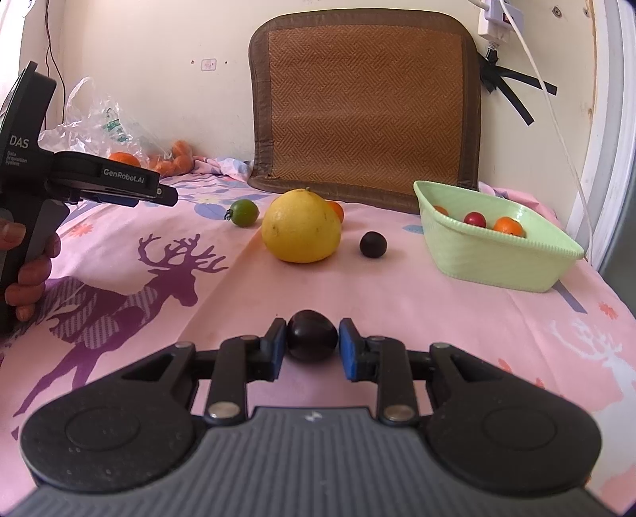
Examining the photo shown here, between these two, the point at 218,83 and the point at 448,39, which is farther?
the point at 218,83

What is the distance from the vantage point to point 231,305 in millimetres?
187

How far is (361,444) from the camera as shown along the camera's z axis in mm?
45

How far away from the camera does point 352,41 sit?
378 millimetres

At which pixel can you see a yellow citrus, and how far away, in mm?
(300,226), 216 mm

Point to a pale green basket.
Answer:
(496, 259)

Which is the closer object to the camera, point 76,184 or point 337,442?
point 337,442

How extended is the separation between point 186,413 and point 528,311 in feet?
0.833

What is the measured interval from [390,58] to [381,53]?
1.5 cm

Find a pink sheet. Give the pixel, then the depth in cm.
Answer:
(397, 286), 22.2 cm

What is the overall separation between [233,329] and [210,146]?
18.71 inches

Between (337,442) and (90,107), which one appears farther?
(90,107)

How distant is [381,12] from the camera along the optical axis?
34.7 cm

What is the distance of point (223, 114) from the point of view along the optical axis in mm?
499

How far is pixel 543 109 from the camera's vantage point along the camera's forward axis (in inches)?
14.04

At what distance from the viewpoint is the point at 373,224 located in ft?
1.101

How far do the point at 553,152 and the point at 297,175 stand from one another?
485 millimetres

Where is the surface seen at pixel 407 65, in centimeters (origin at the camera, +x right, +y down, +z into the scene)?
(15.1, -30.0, 37.8)

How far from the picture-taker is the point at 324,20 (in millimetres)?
372

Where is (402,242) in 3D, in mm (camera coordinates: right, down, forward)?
(93, -15, 297)
